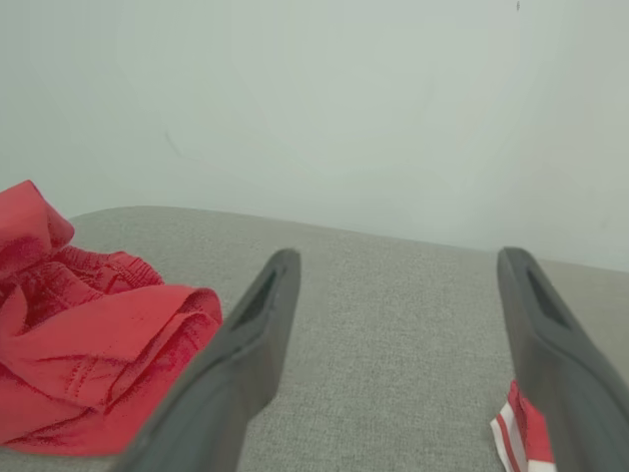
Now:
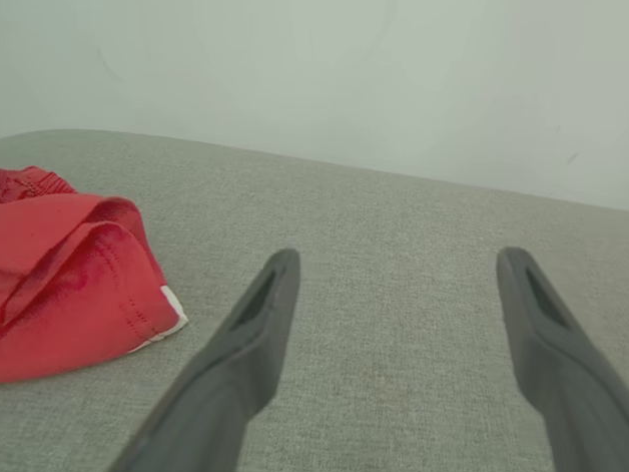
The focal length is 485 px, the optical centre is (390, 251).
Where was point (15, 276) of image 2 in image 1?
[122, 362]
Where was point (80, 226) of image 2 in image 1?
[174, 317]
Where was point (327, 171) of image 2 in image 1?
[372, 246]
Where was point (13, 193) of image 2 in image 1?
[106, 277]
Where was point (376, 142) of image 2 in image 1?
[414, 210]
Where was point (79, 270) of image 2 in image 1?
[171, 354]
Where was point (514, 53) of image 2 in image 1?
[544, 128]
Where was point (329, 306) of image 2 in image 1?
[382, 383]
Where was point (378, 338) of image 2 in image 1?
[427, 415]
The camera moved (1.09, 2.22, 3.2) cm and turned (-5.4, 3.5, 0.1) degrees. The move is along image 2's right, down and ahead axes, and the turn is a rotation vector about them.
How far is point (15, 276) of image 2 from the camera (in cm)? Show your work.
Match in image 1: (122, 362)
Lens distortion: too large to triangulate
Estimated depth ≈ 19.5 cm
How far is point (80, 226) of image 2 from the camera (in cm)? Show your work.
Match in image 1: (174, 317)
Lens distortion: small
Without the rotation = (174, 317) rotated by (5.4, -3.5, -0.1) degrees = (140, 273)
Disparity in x = 140 - 80 = 60 px
Pixels from centre = 140 - 390 = -250 px
Depth = (focal length · move right - pixels from centre · move ahead) / disparity = (485 · 1.09 - (-250) · 3.2) / 60 = (528.65 - (-800)) / 60 = 1328.65 / 60 = 22.1 cm
